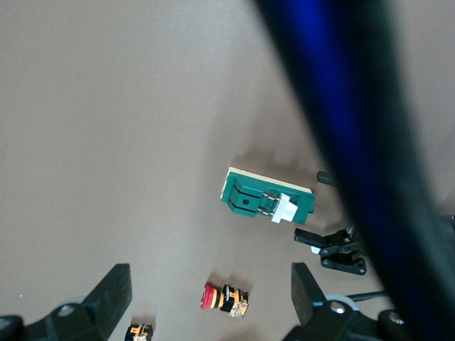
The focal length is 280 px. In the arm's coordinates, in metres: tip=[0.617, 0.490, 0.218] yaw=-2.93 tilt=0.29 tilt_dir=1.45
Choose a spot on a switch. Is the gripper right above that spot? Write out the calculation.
Switch: at (269, 199)
Spot straight below the gripper: (235, 152)
Error right in the picture ≈ 0.045 m
Error up in the picture ≈ -0.052 m
Picture right, in the arm's axes = (cos(yaw), sin(yaw)) = (cos(-2.93), sin(-2.93)) = (-0.978, -0.210)
Picture up, in the arm's axes = (-sin(yaw), cos(yaw)) = (0.210, -0.978)
Move = error right × picture right + error up × picture up = 0.045 × (-0.978, -0.210) + (-0.052) × (0.210, -0.978) = (-0.055, 0.041) m
Goal = tip + move = (0.617, 0.490) + (-0.055, 0.041) = (0.562, 0.531) m
Length of the move = √((-0.055)² + 0.041²) = 0.069 m
Lined up (within 0.02 m)? 0.069 ≥ 0.02, so no
